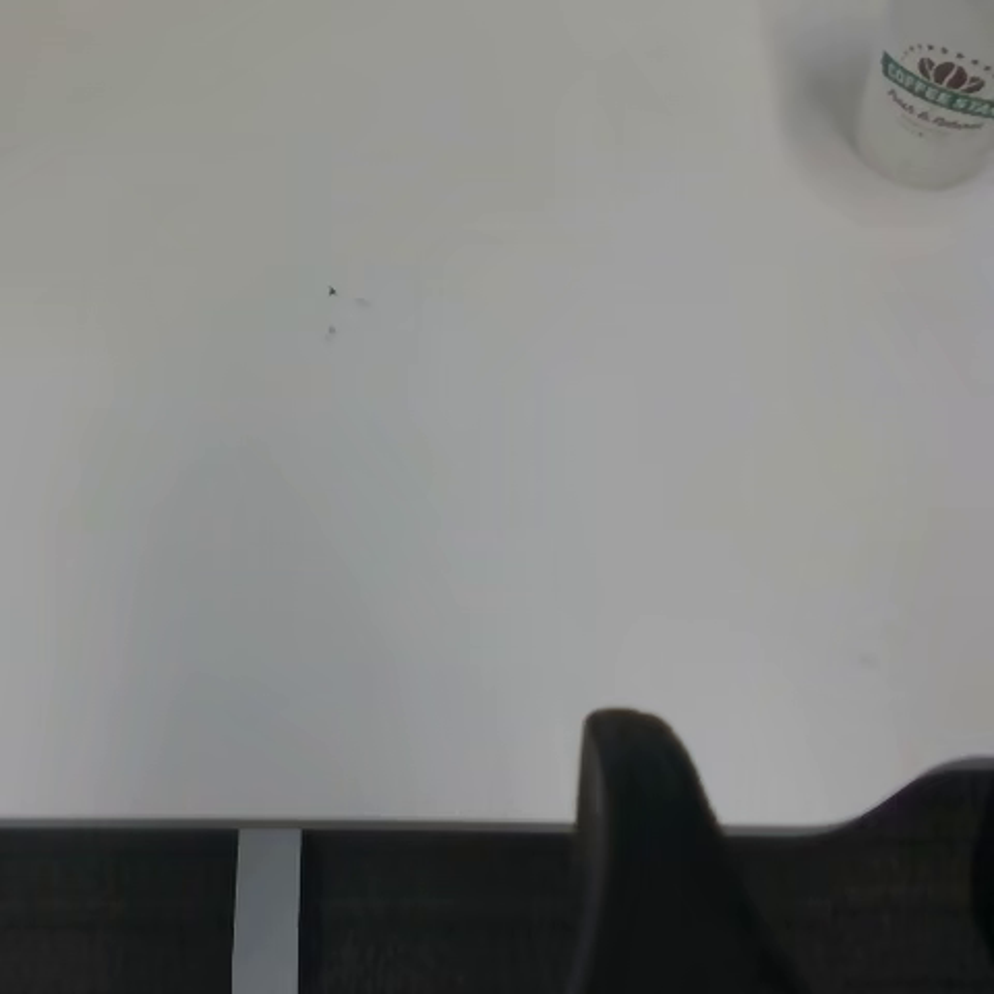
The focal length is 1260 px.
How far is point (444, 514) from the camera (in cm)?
51.4
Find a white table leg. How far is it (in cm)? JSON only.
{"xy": [259, 963], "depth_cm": 118.3}
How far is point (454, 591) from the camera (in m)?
0.500
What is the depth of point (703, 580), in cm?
49.8
